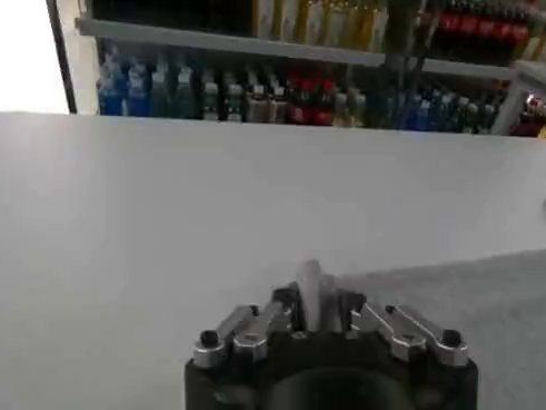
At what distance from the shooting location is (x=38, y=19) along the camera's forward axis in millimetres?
1499

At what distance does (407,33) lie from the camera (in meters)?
1.080

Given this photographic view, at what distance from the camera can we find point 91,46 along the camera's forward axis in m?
1.081

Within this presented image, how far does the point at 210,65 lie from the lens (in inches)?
44.20
